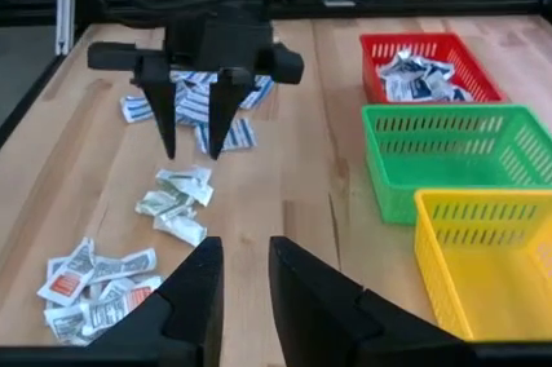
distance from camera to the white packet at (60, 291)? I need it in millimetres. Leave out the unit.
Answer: 331
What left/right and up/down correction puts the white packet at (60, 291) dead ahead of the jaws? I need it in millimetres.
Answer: 133 to the left and 137 down
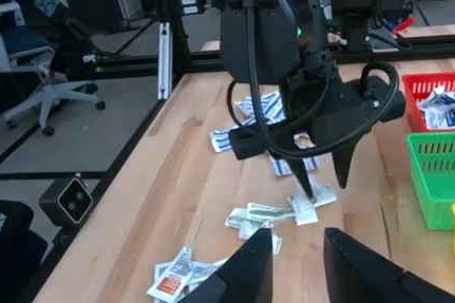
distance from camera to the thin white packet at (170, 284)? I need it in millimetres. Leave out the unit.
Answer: 341
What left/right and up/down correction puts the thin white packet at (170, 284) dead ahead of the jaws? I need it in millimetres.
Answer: 113 to the left and 154 down
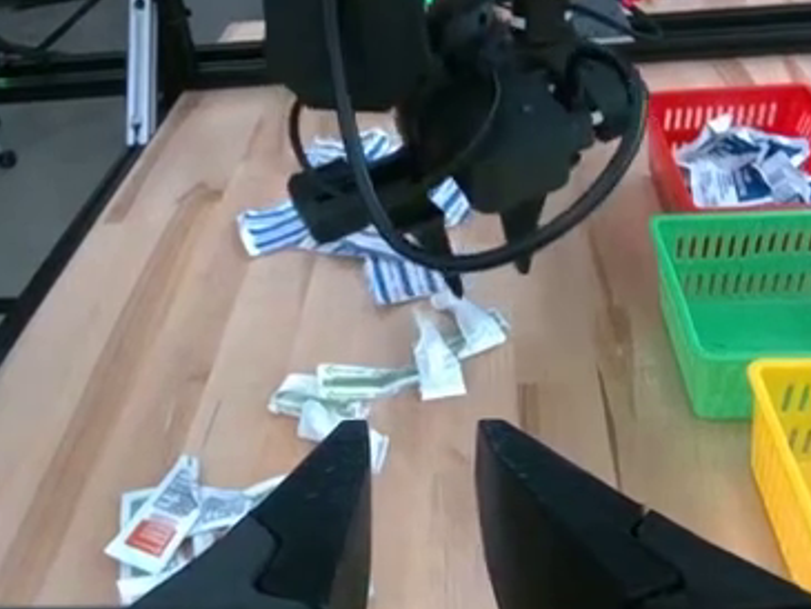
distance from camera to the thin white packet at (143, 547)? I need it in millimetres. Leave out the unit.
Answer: 336
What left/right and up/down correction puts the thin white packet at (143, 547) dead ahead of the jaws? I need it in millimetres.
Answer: 116 to the left and 154 down
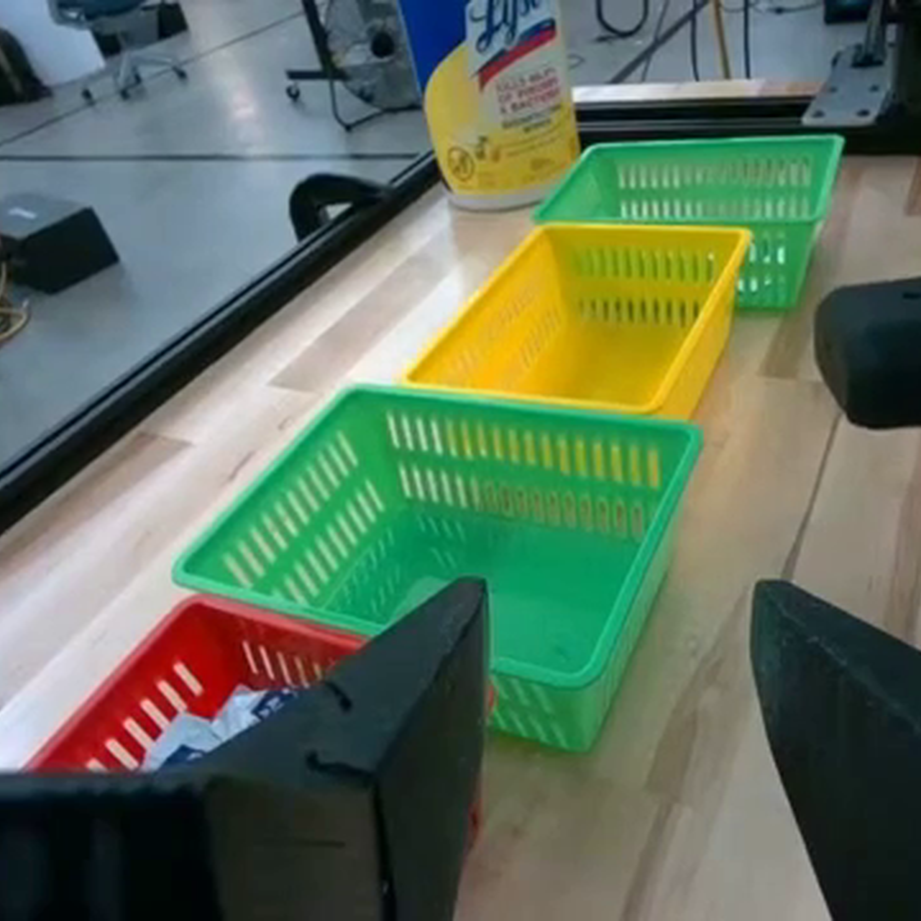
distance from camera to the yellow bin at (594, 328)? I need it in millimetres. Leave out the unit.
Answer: 446
